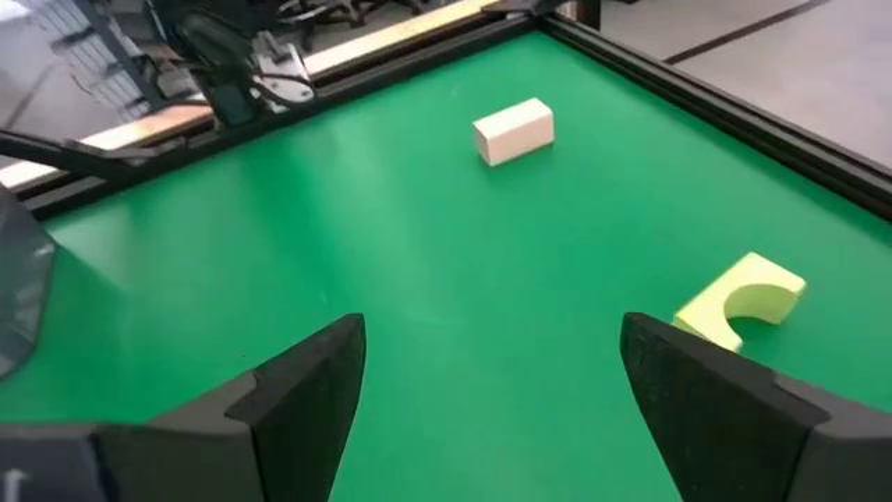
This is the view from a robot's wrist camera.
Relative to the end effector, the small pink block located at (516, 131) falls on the right.
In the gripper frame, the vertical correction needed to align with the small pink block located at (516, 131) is 19 millimeters up.
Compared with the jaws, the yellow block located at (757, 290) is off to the right.
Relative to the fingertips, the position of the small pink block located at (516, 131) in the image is higher.
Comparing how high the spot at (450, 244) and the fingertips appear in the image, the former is higher.
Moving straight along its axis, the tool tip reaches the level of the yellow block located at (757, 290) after 109 millimeters.
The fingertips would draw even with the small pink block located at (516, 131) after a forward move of 285 millimeters.
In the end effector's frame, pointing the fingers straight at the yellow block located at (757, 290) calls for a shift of 145 millimeters right and 41 millimeters down.
